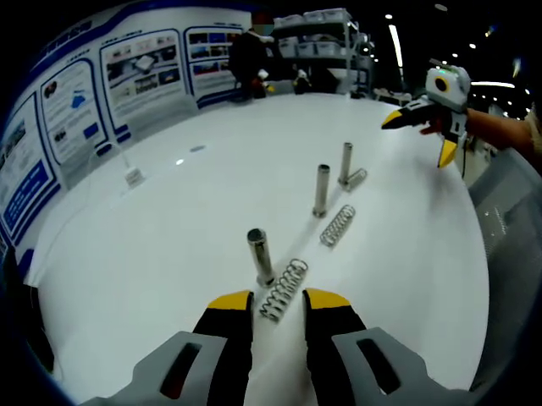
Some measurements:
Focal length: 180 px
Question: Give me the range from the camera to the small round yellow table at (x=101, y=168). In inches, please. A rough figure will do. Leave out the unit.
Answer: not in view

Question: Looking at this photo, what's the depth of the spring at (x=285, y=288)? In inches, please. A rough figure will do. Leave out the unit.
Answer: 5

